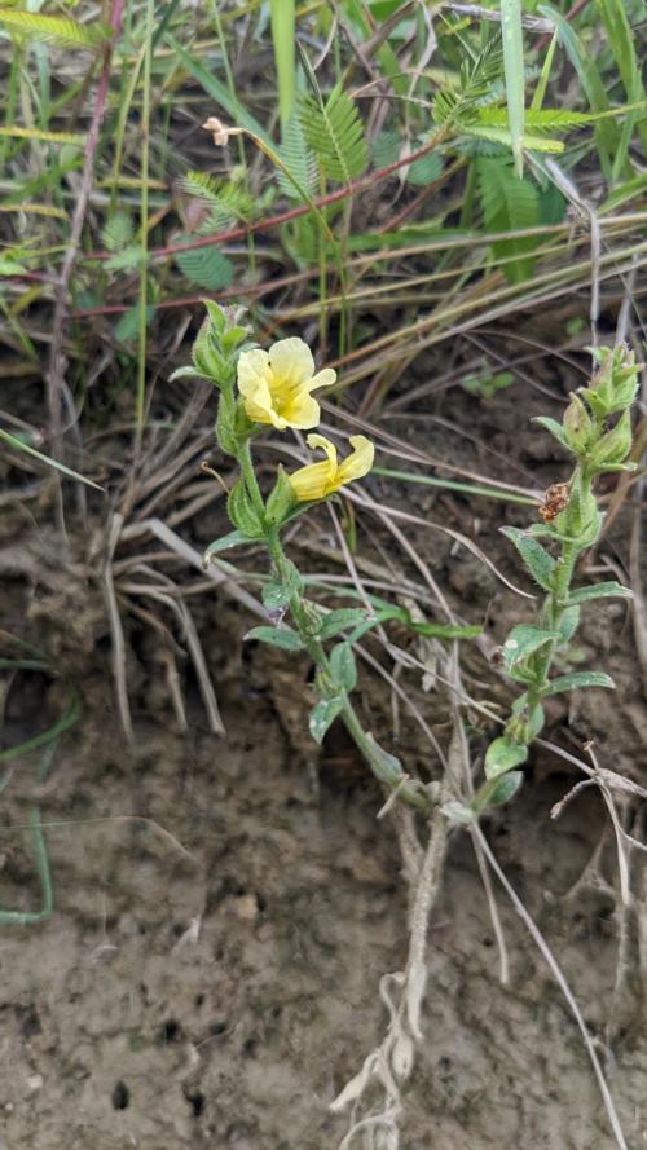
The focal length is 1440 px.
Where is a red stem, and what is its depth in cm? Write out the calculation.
Pixel: (293, 212)
Edge pixels: (88, 259), (445, 135)
Apparent size = √((445 - 88)² + (259 - 135)²) = 378 px
True size ≈ 12.6 cm
Distance from the camera = focal length · true size / apparent size = 1440 · 12.6 / 378 = 48.0 cm
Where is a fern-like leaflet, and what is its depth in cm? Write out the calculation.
Pixel: (335, 135)
Edge pixels: (317, 92), (352, 180)
Apparent size = √((352 - 317)² + (180 - 92)²) = 95 px
True size ≈ 3.0 cm
Distance from the camera = focal length · true size / apparent size = 1440 · 3.0 / 95 = 45.5 cm
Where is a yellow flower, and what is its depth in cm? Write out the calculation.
Pixel: (282, 384)
Edge pixels: (243, 352), (318, 419)
Apparent size = √((318 - 243)² + (419 - 352)²) = 101 px
True size ≈ 2.7 cm
Distance from the camera = focal length · true size / apparent size = 1440 · 2.7 / 101 = 38.5 cm
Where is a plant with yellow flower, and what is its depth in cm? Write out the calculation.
Pixel: (295, 492)
Edge pixels: (221, 309), (416, 806)
Apparent size = √((416 - 221)² + (806 - 309)²) = 534 px
True size ≈ 14.3 cm
Distance from the camera = focal length · true size / apparent size = 1440 · 14.3 / 534 = 38.6 cm
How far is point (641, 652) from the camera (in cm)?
47.3
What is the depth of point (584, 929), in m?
0.467
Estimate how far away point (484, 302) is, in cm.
49.7
